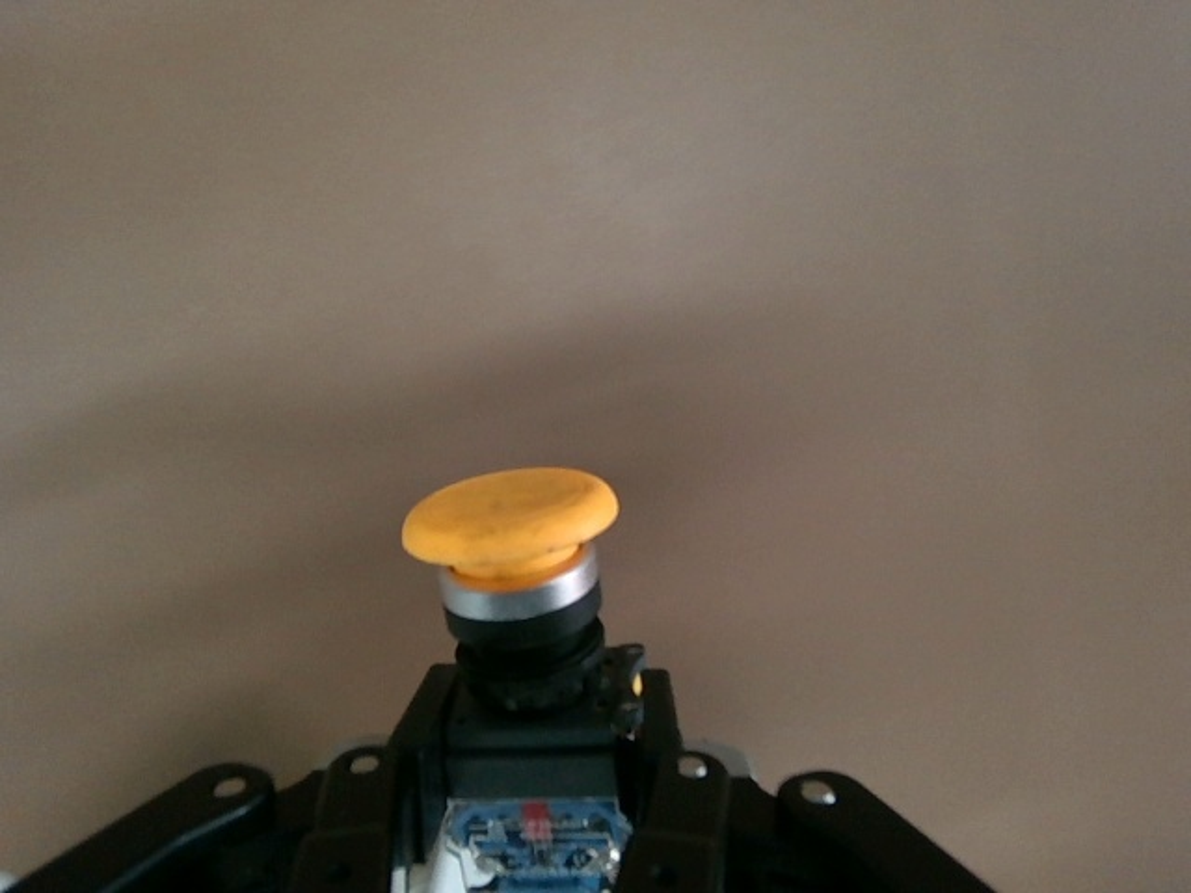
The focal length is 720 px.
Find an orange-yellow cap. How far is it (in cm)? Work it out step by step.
Pixel: (497, 529)
Opposite edges: (410, 552), (614, 499)
Span in the image = √((614 - 410)² + (552 - 499)²) = 211 px
True span ≈ 4.1 cm
Depth = focal length × true span / span in the image = 720 × 4.1 / 211 = 14.0 cm
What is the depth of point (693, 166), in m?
0.396
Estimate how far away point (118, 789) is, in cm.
48.6
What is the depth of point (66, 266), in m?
0.404
